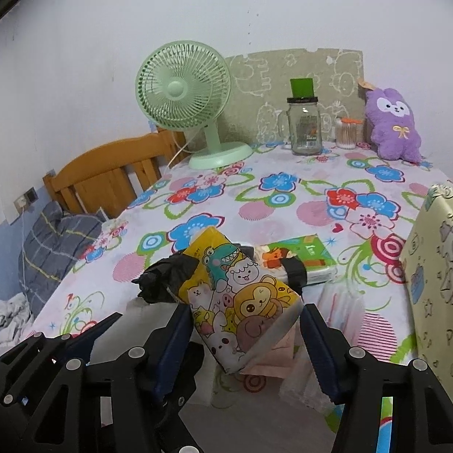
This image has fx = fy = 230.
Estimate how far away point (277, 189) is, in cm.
37.1
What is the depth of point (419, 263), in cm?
14.8
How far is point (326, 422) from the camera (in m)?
0.115
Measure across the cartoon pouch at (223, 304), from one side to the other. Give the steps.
True size ≈ 4.5 cm
Edges: (198, 333), (258, 266)
Size in the image = √((258 − 198)² + (333 − 266)²) = 90 px
